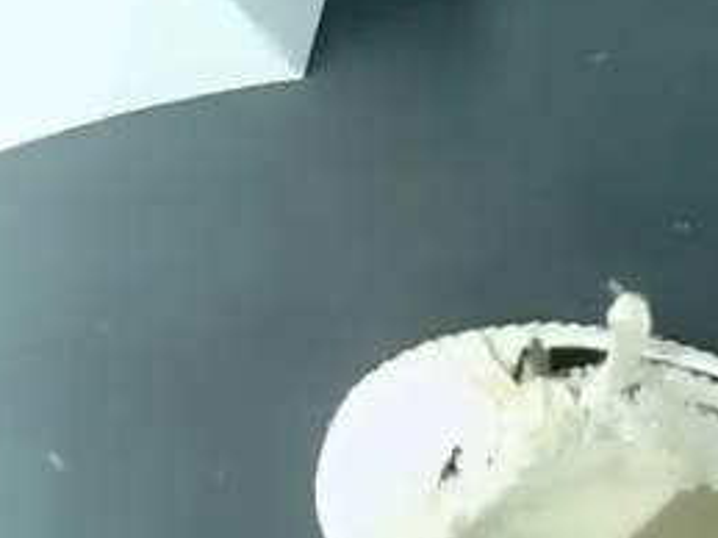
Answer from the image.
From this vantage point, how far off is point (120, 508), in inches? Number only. 9.6
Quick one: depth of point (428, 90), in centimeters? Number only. 24.4
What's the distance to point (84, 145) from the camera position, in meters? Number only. 0.327
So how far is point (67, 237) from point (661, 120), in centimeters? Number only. 30.3
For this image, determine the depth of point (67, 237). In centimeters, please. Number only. 31.0
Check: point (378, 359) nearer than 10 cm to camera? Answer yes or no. no
